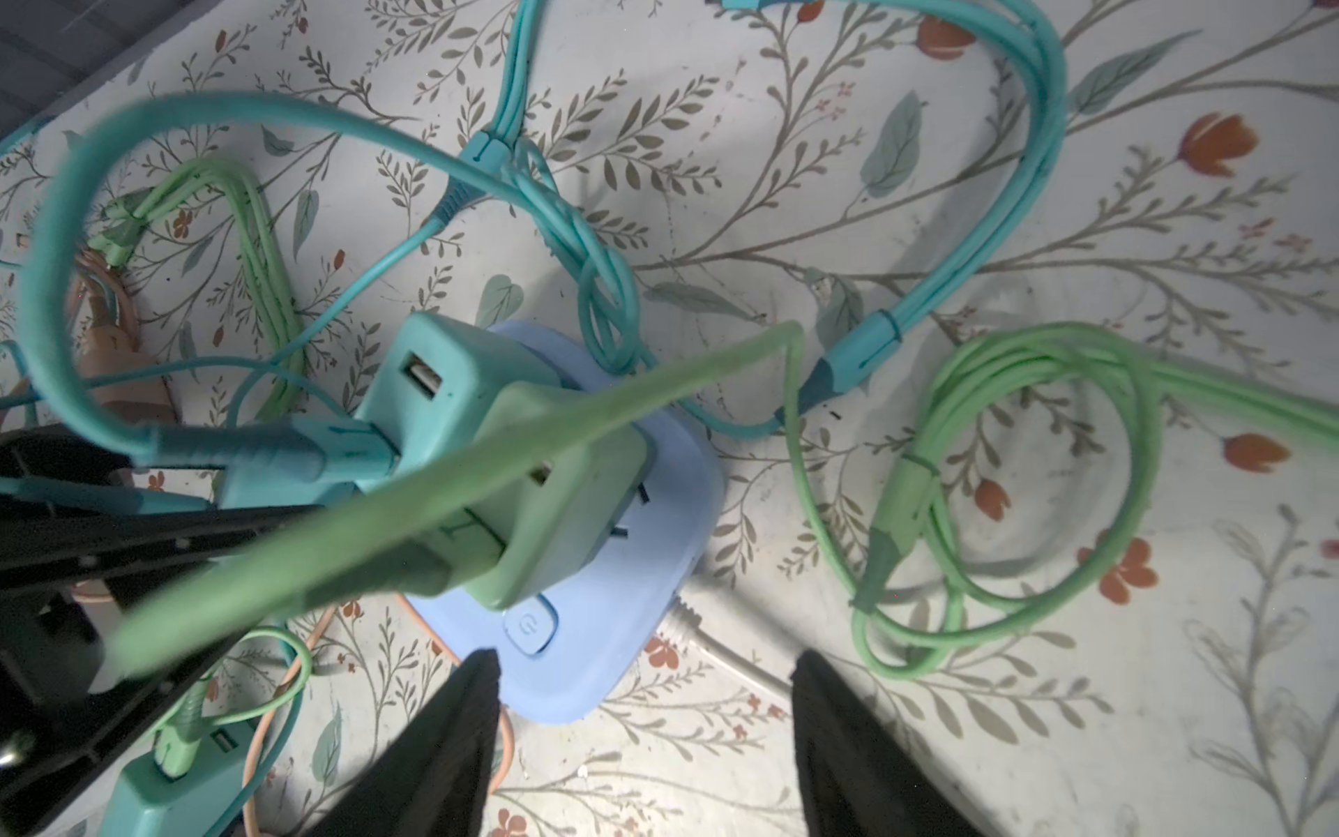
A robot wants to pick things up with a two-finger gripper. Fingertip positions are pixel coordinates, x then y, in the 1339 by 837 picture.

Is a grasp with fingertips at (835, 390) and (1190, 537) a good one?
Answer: Yes

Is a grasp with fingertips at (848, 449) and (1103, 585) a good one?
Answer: Yes

